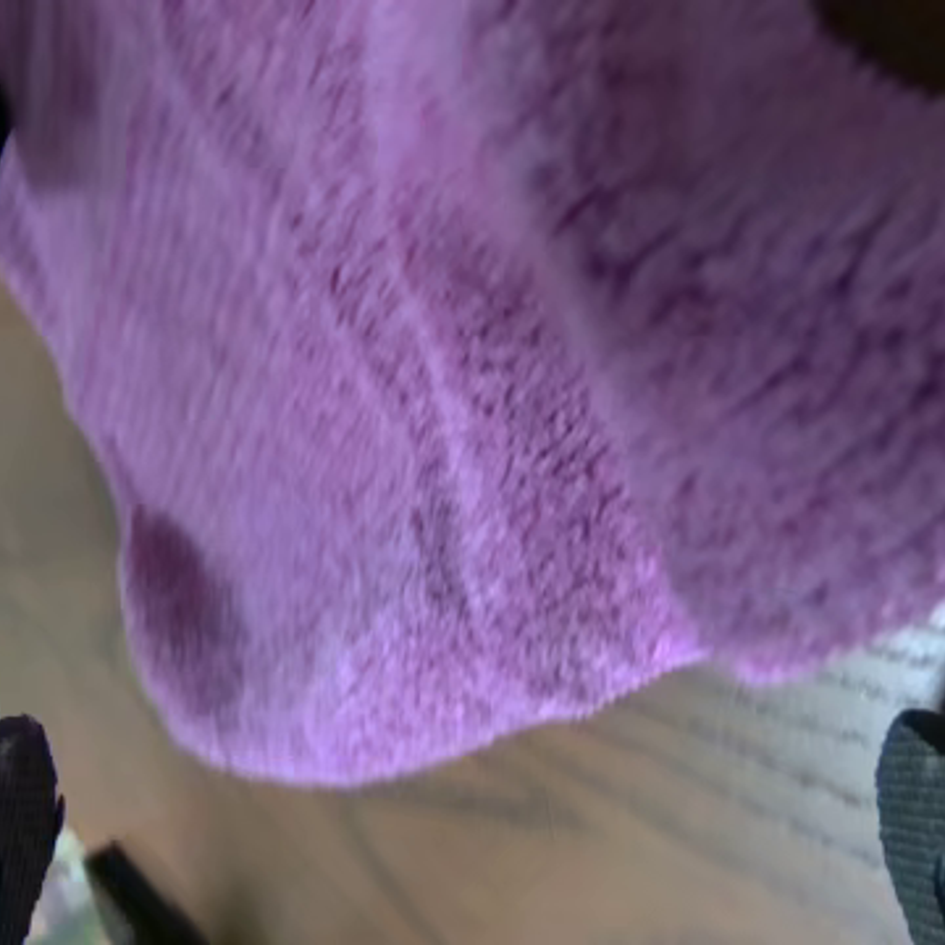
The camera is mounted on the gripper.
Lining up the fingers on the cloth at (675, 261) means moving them 23 mm right and 54 mm up.
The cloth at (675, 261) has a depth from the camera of 87 mm.
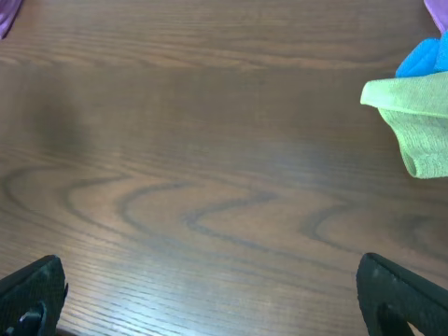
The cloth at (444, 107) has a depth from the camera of 328 mm.
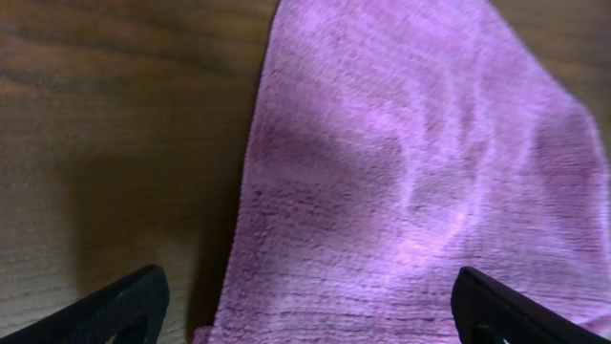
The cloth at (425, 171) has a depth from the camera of 200 mm.
